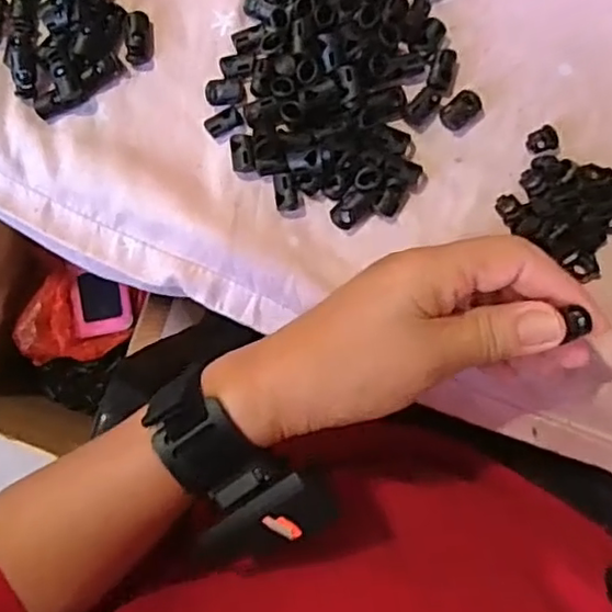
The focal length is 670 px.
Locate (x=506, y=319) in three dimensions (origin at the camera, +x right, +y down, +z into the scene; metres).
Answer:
(0.079, 0.004, 0.298)

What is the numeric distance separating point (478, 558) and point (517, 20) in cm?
29.5

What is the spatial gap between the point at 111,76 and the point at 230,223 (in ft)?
0.365

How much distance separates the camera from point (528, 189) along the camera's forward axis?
1.214 feet

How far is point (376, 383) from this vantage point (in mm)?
285

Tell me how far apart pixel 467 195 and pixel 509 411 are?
0.118 metres

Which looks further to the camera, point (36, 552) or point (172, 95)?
point (172, 95)

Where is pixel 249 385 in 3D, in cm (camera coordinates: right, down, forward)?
(-2.7, 3.4, 29.1)

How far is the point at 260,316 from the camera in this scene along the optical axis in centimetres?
38.1

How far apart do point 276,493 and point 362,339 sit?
8.4cm

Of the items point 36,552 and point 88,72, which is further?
point 88,72

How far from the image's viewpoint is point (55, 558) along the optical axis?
28.9cm

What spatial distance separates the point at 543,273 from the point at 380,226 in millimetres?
94

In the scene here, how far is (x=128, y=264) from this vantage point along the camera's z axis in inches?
14.71

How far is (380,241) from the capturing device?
36.5 cm

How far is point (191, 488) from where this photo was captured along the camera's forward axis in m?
0.296

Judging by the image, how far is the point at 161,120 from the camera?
0.366 meters

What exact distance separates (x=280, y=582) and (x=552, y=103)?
0.284 meters

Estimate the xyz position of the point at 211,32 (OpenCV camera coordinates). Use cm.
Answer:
(-5.5, -15.5, 36.5)

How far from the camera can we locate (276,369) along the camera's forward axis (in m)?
0.289
